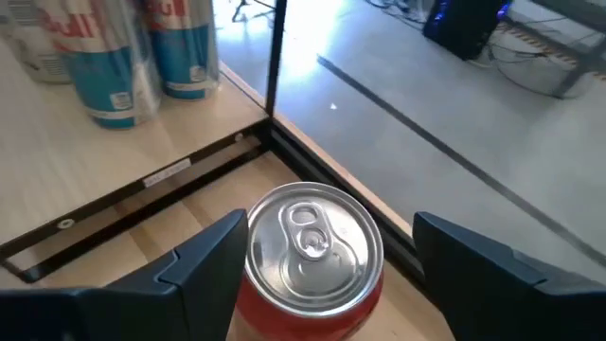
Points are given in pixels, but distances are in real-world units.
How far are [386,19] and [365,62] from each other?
32.29 inches

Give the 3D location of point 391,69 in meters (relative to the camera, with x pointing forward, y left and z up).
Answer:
(2.153, -0.576, 0.720)

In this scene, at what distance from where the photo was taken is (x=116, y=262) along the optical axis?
0.22 metres

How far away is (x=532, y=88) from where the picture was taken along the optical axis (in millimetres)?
2293

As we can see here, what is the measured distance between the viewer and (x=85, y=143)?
0.22 m

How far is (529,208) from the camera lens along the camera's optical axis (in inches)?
60.48

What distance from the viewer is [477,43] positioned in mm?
2372

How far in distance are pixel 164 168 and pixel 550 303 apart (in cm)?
22.2

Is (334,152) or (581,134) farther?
(581,134)

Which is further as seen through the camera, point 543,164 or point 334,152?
point 543,164

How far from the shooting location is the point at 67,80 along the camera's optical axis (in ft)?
0.82

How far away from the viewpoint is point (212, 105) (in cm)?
26.5

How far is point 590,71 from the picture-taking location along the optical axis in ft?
7.56

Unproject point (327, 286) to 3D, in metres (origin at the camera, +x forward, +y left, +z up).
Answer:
(0.109, -0.006, -0.040)

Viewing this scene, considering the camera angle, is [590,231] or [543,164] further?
[543,164]

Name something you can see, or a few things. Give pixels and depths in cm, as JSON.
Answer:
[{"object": "red can", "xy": [312, 248], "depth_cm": 11.5}]

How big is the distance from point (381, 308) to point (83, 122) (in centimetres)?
26.5

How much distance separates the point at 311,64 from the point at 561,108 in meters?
1.84
